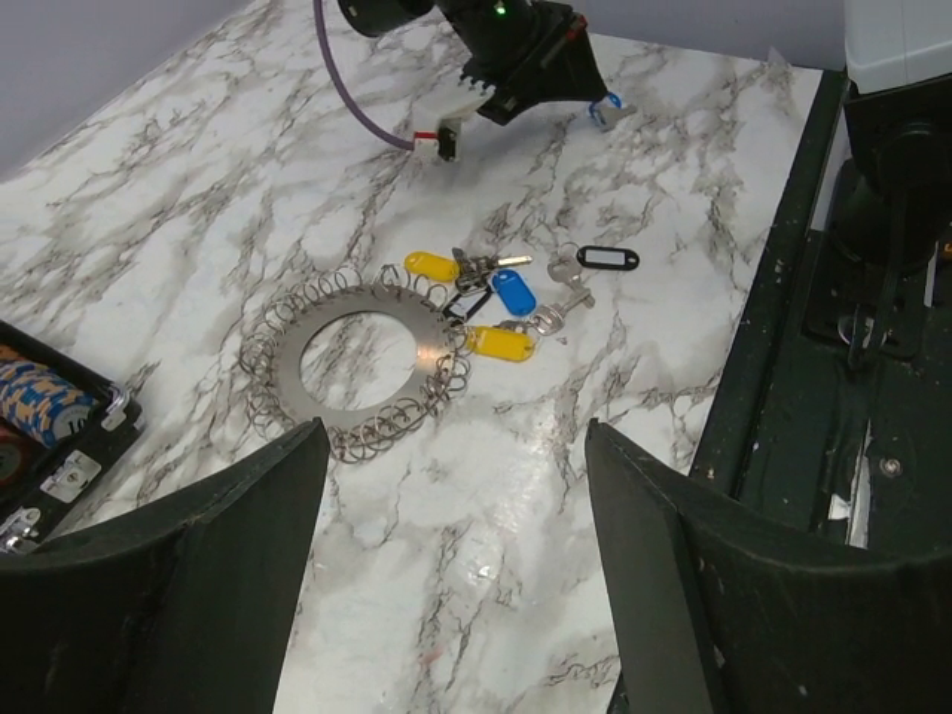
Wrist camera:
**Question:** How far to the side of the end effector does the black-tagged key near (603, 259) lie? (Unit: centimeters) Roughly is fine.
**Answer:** 10 centimeters right

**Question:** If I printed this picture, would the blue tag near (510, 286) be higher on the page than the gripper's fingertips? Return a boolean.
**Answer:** True

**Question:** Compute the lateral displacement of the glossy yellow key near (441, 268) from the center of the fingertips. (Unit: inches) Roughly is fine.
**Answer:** 1 inch left

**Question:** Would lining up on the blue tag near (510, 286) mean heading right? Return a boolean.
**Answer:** True

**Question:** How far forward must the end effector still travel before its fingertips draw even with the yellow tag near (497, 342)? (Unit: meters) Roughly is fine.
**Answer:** 0.20 meters

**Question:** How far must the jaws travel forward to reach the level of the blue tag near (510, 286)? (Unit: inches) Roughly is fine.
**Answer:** 10 inches

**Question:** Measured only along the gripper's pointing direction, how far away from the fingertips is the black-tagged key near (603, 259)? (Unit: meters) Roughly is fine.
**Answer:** 0.27 meters

